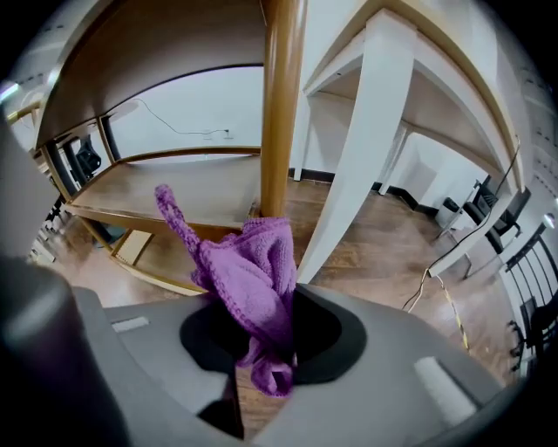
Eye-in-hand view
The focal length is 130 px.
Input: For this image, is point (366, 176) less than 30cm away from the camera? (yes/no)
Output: Yes.
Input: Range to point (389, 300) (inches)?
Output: 17.5in.
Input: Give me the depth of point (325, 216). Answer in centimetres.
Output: 24.1cm.
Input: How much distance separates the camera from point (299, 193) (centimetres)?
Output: 95.9cm.
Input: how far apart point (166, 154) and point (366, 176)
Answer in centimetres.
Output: 49.7cm.
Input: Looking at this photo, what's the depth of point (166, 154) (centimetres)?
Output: 29.7cm.
